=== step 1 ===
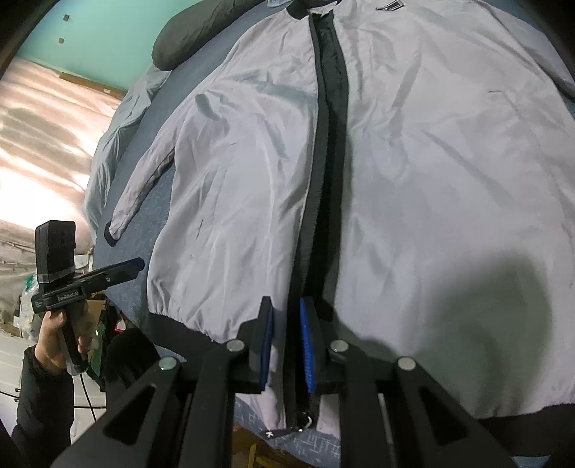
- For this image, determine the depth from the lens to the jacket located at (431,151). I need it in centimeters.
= 10.9
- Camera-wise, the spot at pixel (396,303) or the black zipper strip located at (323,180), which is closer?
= spot at pixel (396,303)
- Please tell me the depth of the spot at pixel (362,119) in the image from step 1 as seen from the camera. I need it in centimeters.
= 14.9
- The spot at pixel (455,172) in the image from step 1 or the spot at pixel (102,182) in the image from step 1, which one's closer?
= spot at pixel (455,172) in the image from step 1
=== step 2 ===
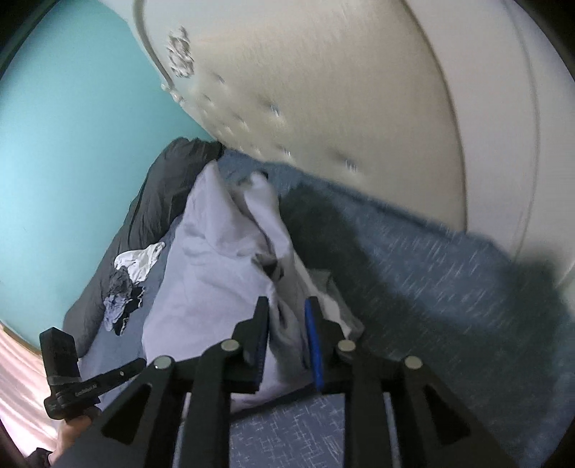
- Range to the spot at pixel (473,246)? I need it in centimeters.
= 14.1
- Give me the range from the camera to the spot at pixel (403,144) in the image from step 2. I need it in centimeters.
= 14.1
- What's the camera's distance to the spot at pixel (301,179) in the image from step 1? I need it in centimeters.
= 14.8
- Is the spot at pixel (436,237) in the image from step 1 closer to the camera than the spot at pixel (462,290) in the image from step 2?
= yes
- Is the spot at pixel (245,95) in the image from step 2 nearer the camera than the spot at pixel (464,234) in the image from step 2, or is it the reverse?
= spot at pixel (464,234) in the image from step 2
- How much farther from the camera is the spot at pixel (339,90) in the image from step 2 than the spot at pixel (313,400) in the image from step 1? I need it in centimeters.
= 3.1
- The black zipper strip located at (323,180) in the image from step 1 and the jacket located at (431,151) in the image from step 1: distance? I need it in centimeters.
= 7.8
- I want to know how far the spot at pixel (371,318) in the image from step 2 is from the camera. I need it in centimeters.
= 18.0
